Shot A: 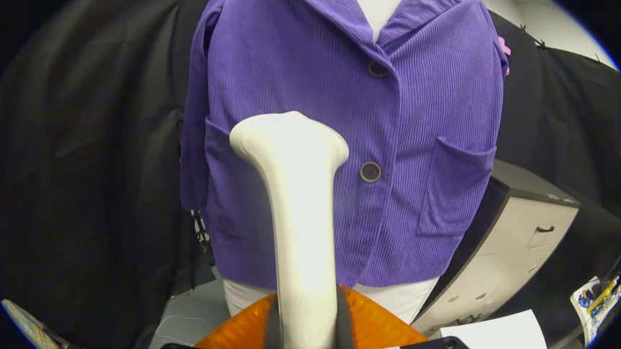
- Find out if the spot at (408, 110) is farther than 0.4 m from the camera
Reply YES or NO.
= NO
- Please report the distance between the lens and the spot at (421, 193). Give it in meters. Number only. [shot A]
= 0.274
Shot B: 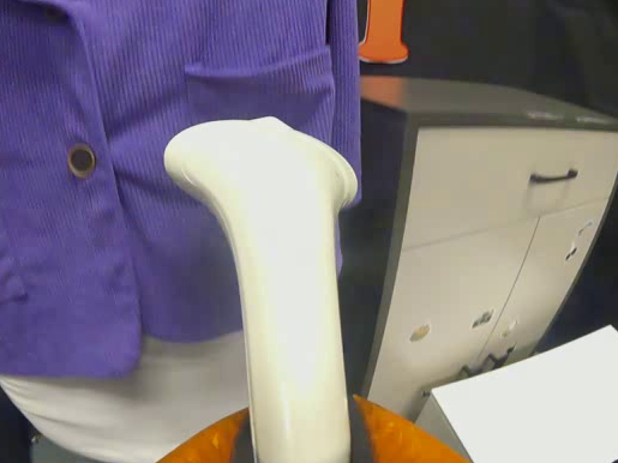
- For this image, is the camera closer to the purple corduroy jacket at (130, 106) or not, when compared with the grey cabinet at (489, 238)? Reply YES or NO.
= YES
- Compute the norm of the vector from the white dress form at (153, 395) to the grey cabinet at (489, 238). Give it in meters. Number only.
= 0.468
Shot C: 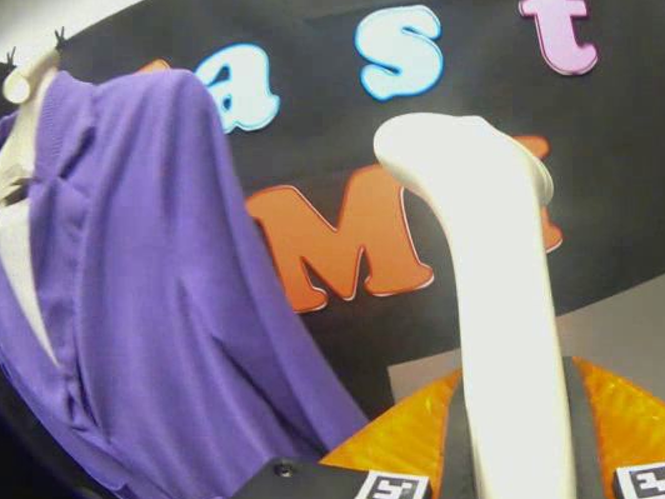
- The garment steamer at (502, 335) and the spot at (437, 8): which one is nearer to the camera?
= garment steamer at (502, 335)
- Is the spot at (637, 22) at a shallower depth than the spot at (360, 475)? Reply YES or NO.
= NO
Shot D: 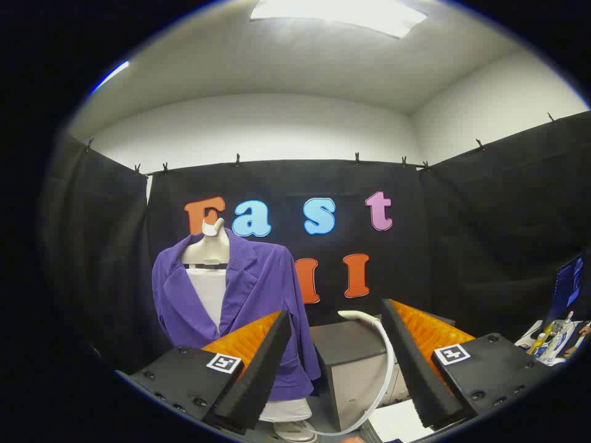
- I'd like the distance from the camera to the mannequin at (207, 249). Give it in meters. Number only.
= 0.541
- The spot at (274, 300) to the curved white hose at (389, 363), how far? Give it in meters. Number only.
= 0.457
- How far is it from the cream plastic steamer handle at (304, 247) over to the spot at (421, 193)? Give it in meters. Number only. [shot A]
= 0.214
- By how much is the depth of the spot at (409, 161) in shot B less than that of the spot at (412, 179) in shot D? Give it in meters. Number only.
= 1.022
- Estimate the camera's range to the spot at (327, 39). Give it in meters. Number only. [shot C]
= 0.877
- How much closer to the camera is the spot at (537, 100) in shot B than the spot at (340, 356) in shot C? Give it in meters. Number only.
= 0.423
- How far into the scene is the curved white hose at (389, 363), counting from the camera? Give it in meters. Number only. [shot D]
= 0.443
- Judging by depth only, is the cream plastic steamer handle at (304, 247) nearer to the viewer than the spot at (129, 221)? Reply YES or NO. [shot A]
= YES
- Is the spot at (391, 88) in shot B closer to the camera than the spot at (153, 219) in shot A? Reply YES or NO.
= YES
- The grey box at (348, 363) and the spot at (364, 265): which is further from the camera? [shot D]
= spot at (364, 265)
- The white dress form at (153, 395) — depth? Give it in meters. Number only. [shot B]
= 0.361
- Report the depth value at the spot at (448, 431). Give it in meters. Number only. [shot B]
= 0.503
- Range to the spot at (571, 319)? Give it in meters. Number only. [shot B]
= 1.250
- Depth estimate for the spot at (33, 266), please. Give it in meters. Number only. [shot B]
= 0.257
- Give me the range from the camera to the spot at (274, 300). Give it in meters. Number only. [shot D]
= 0.496
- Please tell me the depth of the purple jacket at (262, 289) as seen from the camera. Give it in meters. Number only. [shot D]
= 0.499
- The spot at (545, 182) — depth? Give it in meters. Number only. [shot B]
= 0.455
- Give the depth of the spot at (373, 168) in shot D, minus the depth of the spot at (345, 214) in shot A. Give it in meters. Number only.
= 1.119
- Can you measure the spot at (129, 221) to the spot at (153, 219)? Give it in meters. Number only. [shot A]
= 0.120
